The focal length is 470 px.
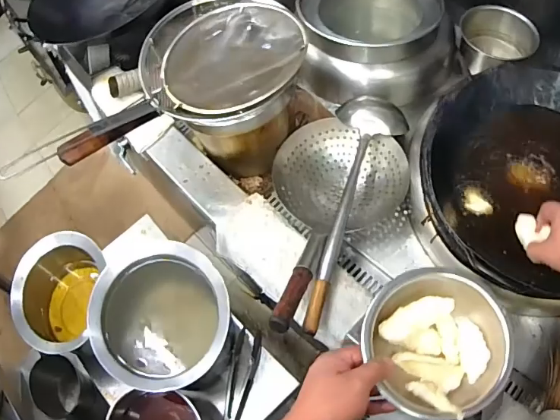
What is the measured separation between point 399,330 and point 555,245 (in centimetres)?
22.5

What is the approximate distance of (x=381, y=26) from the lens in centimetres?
98.7

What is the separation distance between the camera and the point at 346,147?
84.1 centimetres

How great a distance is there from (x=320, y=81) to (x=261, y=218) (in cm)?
35.1

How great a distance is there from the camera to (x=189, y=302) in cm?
98.3

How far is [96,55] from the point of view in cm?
94.2

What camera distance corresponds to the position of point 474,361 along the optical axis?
0.47m

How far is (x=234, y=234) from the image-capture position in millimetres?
770

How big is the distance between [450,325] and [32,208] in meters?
1.79

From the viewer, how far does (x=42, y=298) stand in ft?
3.17

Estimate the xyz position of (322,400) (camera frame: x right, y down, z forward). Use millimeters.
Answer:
(31, 169, 391)

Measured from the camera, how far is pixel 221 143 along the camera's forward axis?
807 mm

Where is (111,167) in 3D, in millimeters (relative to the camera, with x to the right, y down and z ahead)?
(-644, -145, 1688)

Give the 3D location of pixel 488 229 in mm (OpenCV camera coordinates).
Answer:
(315, 33, 663)

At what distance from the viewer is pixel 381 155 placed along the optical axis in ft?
2.73
